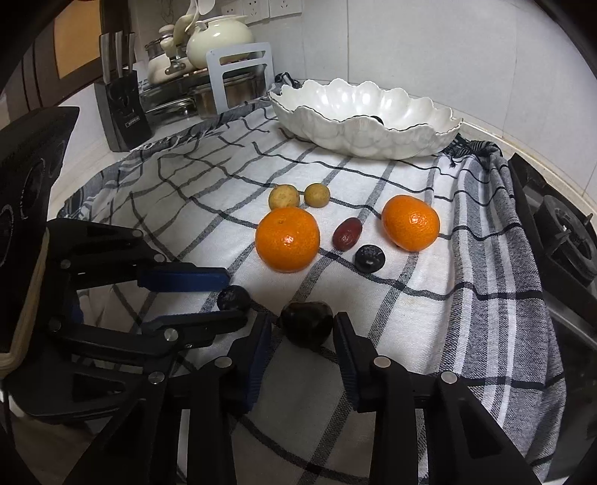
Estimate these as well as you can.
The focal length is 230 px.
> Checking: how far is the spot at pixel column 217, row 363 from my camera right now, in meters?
about 0.08 meters
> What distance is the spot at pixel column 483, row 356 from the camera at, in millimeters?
about 99 millimeters
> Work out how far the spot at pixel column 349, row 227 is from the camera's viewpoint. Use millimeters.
about 166 millimeters
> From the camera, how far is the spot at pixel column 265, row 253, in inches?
about 6 inches
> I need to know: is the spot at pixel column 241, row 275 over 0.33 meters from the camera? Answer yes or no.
no
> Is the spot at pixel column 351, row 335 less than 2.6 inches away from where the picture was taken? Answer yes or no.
no
